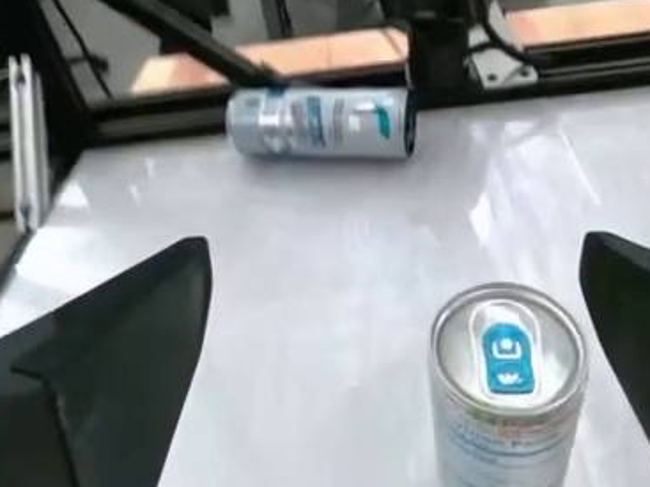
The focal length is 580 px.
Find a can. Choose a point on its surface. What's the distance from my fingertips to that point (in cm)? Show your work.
Where the fingertips would meet: pixel (400, 267), depth ≈ 10.9 cm
Can: pixel (509, 358), depth ≈ 18.7 cm
Ahead = object depth - fingertip depth = 18.7 - 10.9 = 7.8 cm
Right of the fingertips ≈ 4.3 cm
Down from the fingertips ≈ 4.3 cm
Distance = √(ahead² + right² + down²) = √(7.8² + 4.3² + 4.3²) = 9.9 cm
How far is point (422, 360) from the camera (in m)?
0.344
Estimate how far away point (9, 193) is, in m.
0.543
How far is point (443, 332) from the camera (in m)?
0.196
